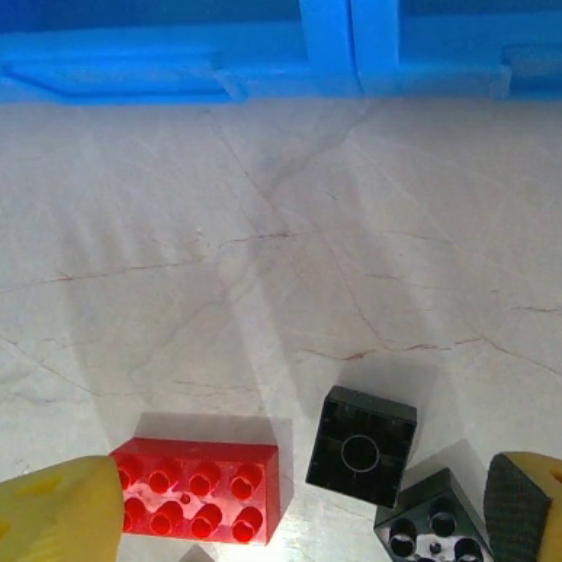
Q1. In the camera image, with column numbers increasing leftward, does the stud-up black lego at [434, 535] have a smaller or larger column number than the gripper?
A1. Smaller

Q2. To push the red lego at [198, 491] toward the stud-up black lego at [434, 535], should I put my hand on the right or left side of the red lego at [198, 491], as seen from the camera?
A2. Left

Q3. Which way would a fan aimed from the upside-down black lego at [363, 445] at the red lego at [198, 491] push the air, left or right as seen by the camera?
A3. Left

